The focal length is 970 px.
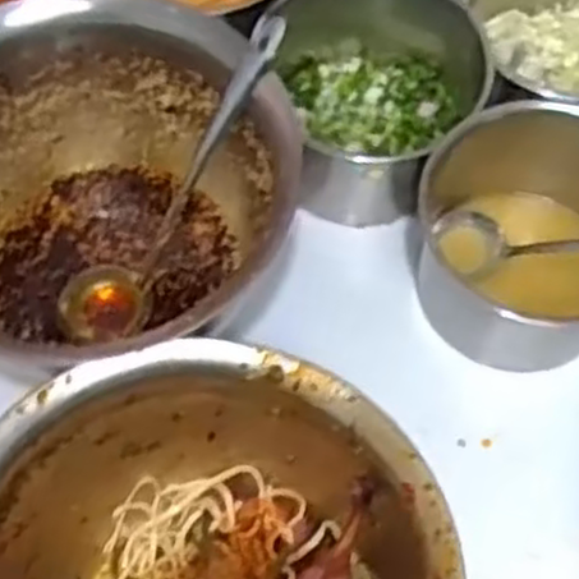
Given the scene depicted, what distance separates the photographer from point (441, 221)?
76.7 cm

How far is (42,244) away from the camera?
2.528 ft

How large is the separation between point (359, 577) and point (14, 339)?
12.16 inches

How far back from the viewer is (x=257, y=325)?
0.73m

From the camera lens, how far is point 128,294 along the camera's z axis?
74.5 centimetres

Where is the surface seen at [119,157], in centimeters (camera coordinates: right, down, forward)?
(-13.9, -10.7, 80.6)

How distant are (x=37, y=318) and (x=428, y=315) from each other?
11.72 inches

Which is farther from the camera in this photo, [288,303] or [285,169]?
[288,303]

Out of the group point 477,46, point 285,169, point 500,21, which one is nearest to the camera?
point 285,169

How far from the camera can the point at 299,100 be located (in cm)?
82.8

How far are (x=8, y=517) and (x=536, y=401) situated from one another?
15.18 inches

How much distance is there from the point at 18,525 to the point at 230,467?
14.8cm

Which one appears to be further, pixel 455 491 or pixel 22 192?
pixel 22 192

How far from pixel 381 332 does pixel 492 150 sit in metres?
0.17

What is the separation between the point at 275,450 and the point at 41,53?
338 millimetres

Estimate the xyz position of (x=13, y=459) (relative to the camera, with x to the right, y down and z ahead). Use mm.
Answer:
(-161, 100, 561)

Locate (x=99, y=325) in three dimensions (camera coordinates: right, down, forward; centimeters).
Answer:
(-14.4, 2.8, 73.6)

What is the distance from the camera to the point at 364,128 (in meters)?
0.82

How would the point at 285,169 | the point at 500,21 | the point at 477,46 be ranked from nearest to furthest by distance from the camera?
the point at 285,169 < the point at 477,46 < the point at 500,21

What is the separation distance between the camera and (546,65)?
2.795 ft

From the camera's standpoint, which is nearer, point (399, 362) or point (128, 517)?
point (128, 517)

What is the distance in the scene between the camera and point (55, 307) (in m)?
0.72

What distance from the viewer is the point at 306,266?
0.77m
